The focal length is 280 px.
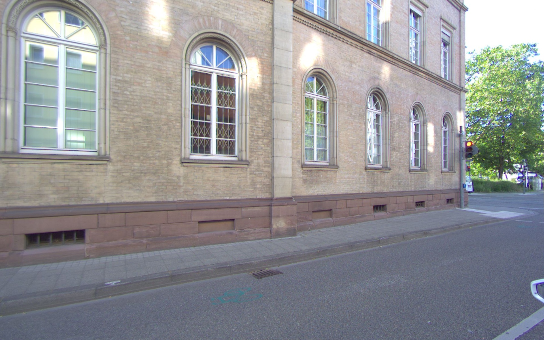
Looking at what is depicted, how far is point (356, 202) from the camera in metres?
9.31

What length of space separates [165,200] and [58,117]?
2.40m

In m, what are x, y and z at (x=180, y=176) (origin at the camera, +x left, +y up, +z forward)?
(2.00, -0.10, 5.93)

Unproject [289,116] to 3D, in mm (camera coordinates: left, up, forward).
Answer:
(-411, 1426, 7511)

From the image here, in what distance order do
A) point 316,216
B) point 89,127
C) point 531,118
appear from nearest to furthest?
point 89,127 < point 316,216 < point 531,118

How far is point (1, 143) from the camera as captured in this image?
460 centimetres

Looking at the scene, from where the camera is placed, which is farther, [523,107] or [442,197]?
[523,107]

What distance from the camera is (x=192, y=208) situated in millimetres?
5978

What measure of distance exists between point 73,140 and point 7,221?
1765 mm

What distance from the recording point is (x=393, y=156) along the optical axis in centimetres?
1084

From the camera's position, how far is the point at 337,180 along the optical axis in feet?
28.9

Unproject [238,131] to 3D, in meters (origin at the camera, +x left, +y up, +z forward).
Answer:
(0.84, 0.92, 6.65)

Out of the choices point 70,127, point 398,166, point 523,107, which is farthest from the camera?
point 523,107

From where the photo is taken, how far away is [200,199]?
6.11 m

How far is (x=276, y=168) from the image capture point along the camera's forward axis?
22.9ft

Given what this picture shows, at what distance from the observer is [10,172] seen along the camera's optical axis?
4.67m

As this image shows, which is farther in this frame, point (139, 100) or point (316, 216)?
point (316, 216)

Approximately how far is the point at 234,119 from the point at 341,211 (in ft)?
14.7

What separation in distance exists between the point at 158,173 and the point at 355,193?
633cm

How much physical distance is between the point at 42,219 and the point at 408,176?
38.4ft

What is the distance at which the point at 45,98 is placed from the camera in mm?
5440

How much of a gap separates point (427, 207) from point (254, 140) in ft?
30.7

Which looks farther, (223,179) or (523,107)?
(523,107)
